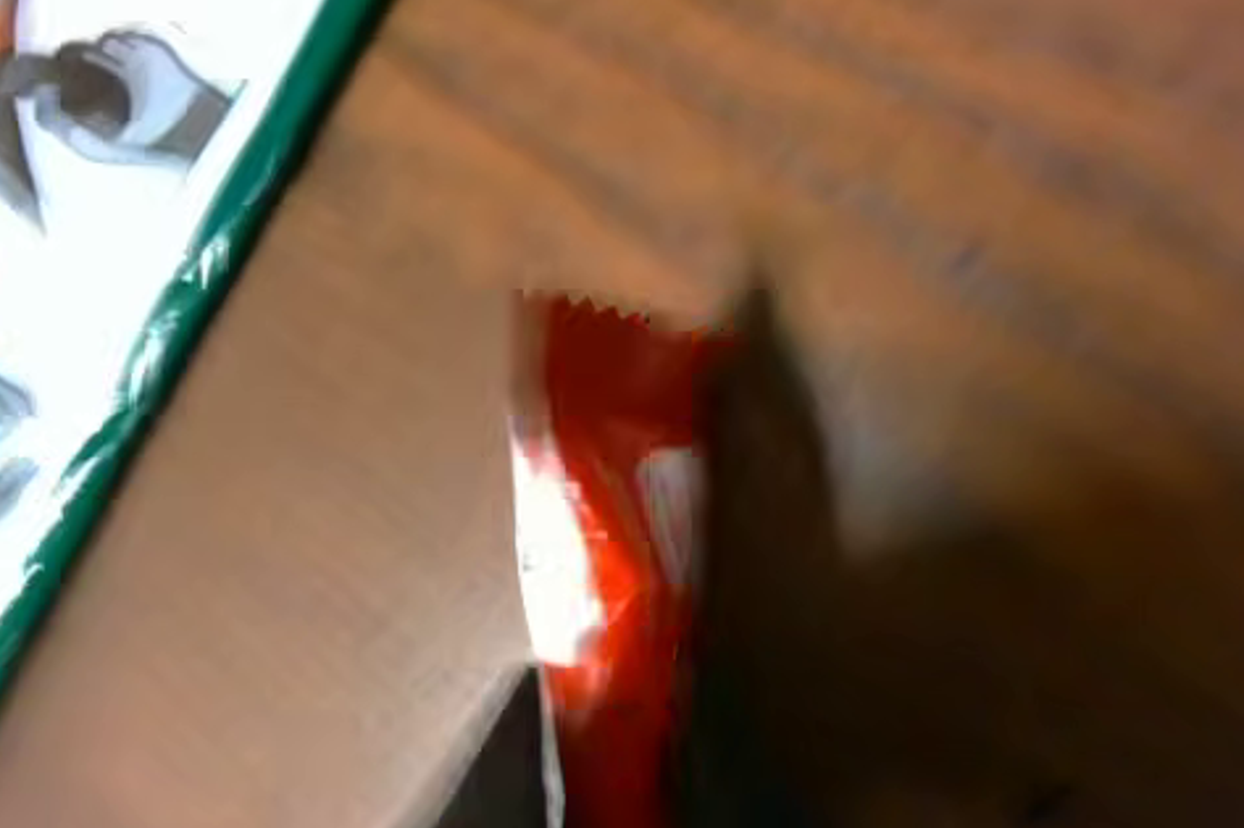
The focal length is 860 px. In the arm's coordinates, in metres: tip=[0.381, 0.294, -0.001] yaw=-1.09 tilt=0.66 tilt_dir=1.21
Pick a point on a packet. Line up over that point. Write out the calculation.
Packet: at (130, 80)
Where the gripper would land: (624, 719)
Gap right in the image: about -0.073 m
Gap up in the image: about 0.085 m
Image right, in the arm's axes = (cos(yaw), sin(yaw)) = (cos(-1.09), sin(-1.09)) = (0.462, -0.887)
Image up, in the arm's axes = (-sin(yaw), cos(yaw)) = (0.887, 0.462)
Move = gap right * image right + gap up * image up = -0.073 * (0.462, -0.887) + 0.085 * (0.887, 0.462) = (0.042, 0.104) m
Target = tip + move = (0.381, 0.294) + (0.042, 0.104) = (0.423, 0.398) m
Length of the move = sqrt(0.042^2 + 0.104^2) = 0.112 m
Lined up already (within 0.02 m)? 0.112 >= 0.02, so no
